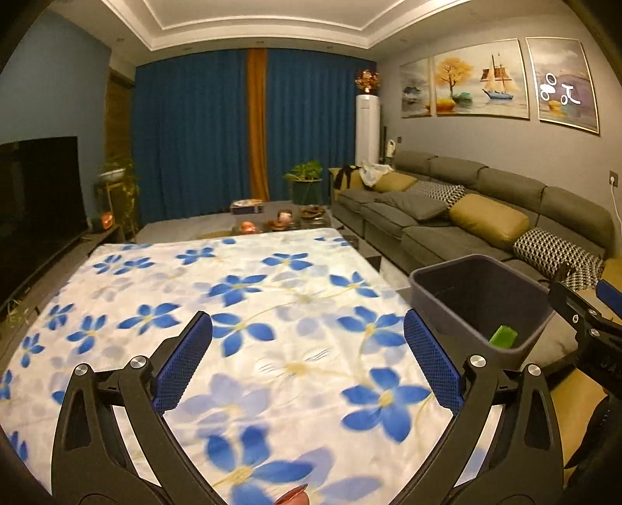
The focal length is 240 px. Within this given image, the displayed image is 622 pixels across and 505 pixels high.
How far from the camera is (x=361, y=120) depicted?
2.90 meters

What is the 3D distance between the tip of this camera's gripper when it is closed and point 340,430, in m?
0.15

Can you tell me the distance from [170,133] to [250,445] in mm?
3418

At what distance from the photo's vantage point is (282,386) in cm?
22.7

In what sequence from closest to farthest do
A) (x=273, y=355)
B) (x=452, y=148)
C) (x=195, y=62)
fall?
(x=273, y=355)
(x=452, y=148)
(x=195, y=62)

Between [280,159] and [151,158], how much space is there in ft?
6.03

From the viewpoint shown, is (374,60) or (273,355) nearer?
(273,355)

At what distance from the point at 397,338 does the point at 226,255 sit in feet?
1.34

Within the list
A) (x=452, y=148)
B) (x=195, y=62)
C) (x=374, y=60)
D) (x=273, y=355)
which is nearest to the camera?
(x=273, y=355)

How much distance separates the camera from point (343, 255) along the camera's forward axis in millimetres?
531

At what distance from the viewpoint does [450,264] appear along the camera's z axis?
383 mm

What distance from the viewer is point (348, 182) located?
8.814 feet

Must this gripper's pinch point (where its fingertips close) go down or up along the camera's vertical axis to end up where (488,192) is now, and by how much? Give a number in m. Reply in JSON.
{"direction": "up", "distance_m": 0.474}

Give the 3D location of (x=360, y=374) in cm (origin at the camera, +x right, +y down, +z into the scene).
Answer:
(6.1, 14.7, 24.1)

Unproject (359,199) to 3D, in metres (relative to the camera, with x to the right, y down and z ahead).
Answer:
(0.503, -0.470, 2.248)

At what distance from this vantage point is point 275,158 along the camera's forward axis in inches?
121.75

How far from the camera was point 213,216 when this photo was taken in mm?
3039

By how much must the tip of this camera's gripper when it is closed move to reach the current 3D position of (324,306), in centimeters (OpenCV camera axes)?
(2.7, 5.9, 23.3)

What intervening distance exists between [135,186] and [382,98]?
11.288 feet

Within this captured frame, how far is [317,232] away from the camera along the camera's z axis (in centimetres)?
66.9

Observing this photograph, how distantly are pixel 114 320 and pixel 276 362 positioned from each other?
0.964 feet

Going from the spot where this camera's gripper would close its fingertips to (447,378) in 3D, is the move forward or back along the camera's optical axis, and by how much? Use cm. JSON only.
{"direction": "back", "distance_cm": 6.7}

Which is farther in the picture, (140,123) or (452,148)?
(140,123)

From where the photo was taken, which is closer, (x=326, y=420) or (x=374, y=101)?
(x=326, y=420)

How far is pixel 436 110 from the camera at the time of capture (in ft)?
6.58

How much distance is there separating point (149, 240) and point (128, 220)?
494 millimetres

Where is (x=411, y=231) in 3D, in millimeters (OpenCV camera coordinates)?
(692, -104, 1476)
